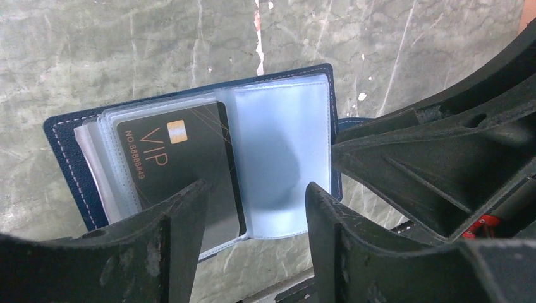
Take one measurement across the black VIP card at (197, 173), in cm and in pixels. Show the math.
Physical size ≈ 5.1 cm
Endpoints: (135, 185), (233, 167)
Size in the image = √((233 - 135)² + (185 - 167)²) = 100 px
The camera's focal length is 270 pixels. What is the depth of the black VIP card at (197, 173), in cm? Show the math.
Depth = focal length × physical size / size in the image = 270 × 5.1 / 100 = 13.8 cm
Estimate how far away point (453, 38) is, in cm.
24.5
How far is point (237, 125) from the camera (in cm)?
14.9
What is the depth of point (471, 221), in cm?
13.0
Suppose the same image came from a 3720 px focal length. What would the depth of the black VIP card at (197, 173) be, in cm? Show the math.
Depth = focal length × physical size / size in the image = 3720 × 5.1 / 100 = 189.7 cm
